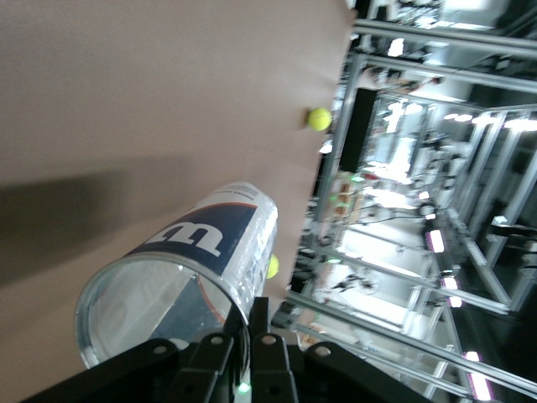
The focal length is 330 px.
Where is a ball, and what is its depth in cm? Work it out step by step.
Location: (320, 117)
Endpoints: (307, 119), (331, 119)
Size in the image = 331 − 307 = 24 px
Physical size ≈ 6.8 cm
Depth = focal length × physical size / size in the image = 330 × 6.8 / 24 = 93.5 cm
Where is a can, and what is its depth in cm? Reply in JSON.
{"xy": [163, 285], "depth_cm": 20.6}
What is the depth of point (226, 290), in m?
0.140
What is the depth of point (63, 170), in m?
0.264
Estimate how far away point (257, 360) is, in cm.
10.8
